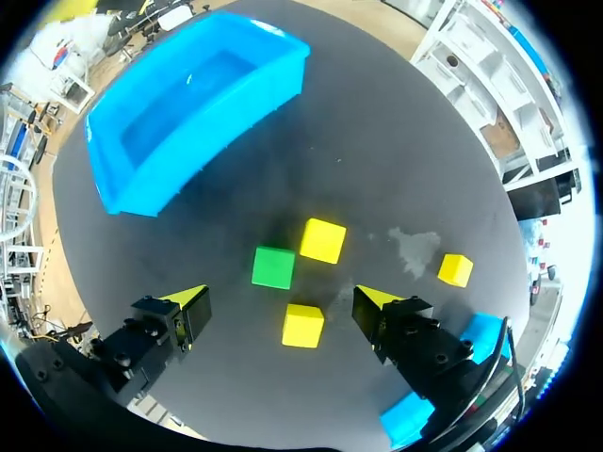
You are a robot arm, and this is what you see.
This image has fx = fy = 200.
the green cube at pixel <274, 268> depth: 14.8 centimetres
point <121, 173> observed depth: 16.9 centimetres
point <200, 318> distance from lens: 8.5 centimetres
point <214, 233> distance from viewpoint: 18.0 centimetres
